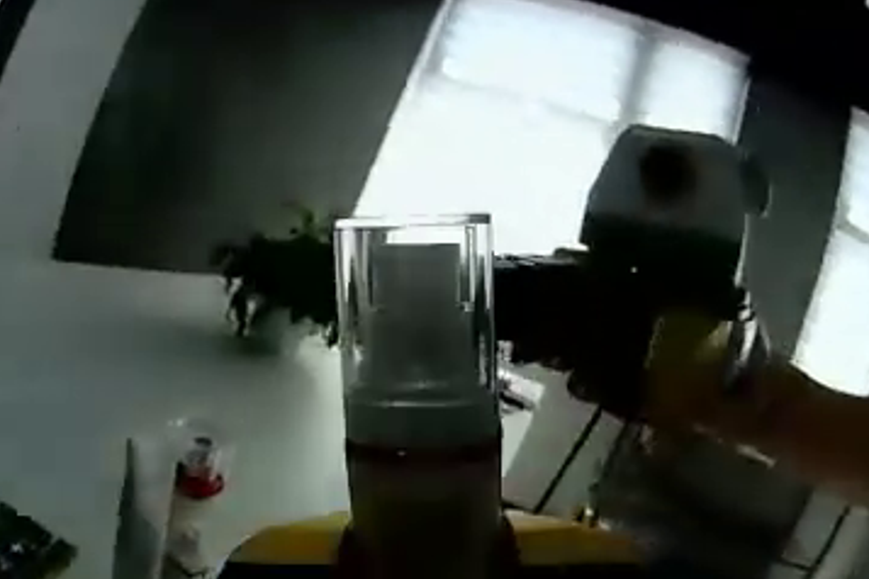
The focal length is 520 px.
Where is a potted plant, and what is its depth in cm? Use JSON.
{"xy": [278, 280], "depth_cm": 110.7}
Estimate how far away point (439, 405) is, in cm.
9.1
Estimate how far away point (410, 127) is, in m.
2.762
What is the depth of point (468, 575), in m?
0.095
